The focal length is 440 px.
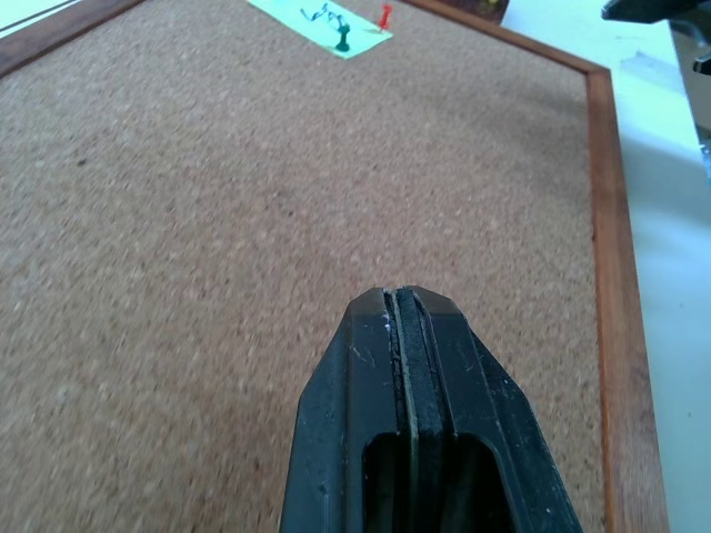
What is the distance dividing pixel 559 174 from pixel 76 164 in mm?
221

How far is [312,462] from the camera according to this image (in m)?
0.06

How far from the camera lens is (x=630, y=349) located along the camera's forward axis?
0.17 meters

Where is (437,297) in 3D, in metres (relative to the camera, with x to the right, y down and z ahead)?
(0.015, 0.005, 0.083)

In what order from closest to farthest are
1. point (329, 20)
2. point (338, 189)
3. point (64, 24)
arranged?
point (338, 189) → point (64, 24) → point (329, 20)

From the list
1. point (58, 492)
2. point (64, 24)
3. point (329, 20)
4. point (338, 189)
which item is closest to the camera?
point (58, 492)

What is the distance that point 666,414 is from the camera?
0.17m

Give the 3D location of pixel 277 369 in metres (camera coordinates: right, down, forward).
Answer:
(-0.024, 0.030, 0.131)

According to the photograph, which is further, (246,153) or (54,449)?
(246,153)

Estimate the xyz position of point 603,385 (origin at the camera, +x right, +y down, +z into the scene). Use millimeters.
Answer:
(89, 42, 156)

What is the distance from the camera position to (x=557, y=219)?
8.12 inches

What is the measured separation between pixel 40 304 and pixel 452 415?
125 millimetres

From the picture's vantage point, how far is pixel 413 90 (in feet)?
0.79

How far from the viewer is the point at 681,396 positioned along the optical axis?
0.17 meters

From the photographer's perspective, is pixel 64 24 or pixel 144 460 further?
pixel 64 24

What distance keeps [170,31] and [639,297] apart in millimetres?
259

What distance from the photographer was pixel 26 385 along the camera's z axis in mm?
113

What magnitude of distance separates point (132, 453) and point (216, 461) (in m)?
0.02

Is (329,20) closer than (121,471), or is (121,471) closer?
(121,471)

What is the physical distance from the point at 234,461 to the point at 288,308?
50 mm

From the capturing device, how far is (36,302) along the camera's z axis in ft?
0.41

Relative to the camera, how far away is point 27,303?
0.12m

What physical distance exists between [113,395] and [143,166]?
3.50 inches
